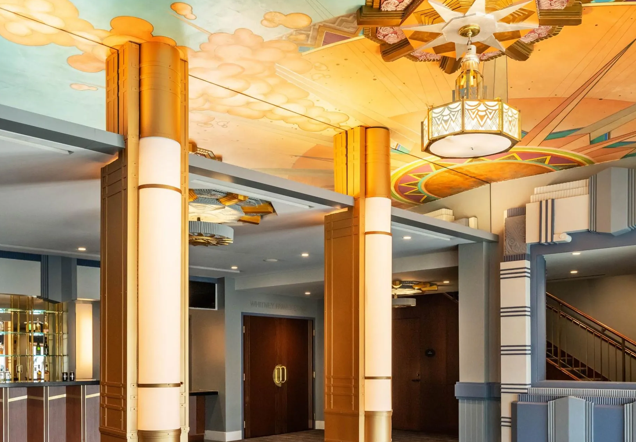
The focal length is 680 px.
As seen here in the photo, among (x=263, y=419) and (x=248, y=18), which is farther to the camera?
(x=263, y=419)

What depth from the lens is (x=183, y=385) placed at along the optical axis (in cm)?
514

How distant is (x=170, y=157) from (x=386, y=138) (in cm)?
292

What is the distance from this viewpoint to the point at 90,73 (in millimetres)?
5968

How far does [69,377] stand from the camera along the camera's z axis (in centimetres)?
1126

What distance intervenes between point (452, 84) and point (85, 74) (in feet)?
10.9

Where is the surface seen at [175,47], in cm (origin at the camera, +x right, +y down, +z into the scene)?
(-113, -138, 541)

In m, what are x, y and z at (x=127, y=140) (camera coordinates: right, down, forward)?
(-1.43, -0.60, 5.09)

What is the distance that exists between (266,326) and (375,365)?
7.33 metres

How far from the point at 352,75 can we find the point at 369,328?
260 cm

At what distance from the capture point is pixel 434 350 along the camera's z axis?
48.3 ft

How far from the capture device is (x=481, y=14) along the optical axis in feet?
17.0

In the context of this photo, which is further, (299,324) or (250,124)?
(299,324)

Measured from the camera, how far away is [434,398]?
14.5 meters

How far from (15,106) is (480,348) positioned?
261 inches

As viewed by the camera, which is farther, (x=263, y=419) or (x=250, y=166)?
(x=263, y=419)

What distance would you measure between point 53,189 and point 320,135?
9.66 feet

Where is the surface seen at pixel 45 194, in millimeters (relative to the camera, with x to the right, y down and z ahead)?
(-2674, -258, 6629)

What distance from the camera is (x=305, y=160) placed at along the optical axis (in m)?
8.63

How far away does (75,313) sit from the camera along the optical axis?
11414mm

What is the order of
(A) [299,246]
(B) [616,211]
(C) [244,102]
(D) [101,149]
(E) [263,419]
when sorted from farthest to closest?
(E) [263,419]
(A) [299,246]
(B) [616,211]
(C) [244,102]
(D) [101,149]

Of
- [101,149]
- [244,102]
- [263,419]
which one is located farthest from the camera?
[263,419]

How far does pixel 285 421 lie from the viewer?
14.3 meters
